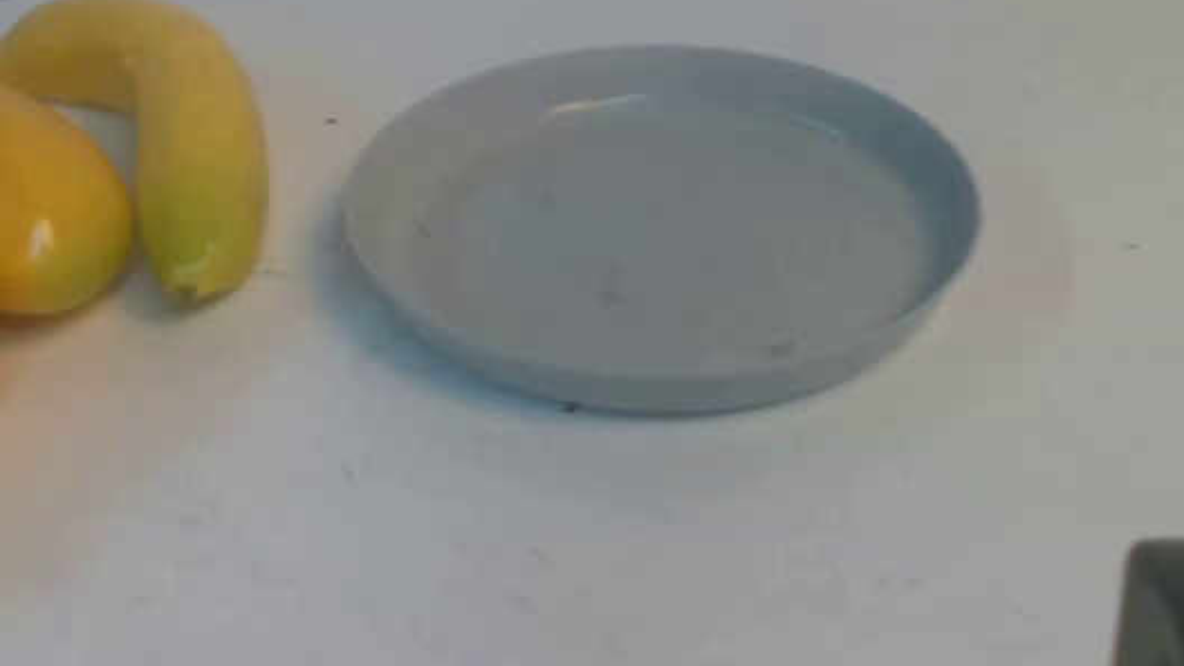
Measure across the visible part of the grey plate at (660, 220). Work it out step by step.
Actual size ≈ 18.8 cm
Opposite edges: (344, 230), (976, 230)
Size in the image = 976 - 344 = 632 px
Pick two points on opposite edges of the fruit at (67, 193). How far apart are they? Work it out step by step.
Actual size ≈ 5.6 cm
Opposite edges: (67, 119), (67, 312)
Size in the image = 312 - 119 = 193 px
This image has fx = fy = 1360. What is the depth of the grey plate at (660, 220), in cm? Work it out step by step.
Distance from the camera = focal length × actual size / size in the image = 1360 × 18.8 / 632 = 40.5 cm
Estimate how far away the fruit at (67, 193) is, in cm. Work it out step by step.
Distance from the camera = focal length × actual size / size in the image = 1360 × 5.6 / 193 = 39.5 cm
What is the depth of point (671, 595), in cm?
31.4
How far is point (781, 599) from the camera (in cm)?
31.4
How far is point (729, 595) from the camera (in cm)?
31.4
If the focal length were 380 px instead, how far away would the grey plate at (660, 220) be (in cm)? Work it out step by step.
Distance from the camera = focal length × actual size / size in the image = 380 × 18.8 / 632 = 11.3 cm
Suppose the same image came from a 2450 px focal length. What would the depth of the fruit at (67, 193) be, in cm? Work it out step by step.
Distance from the camera = focal length × actual size / size in the image = 2450 × 5.6 / 193 = 71.1 cm
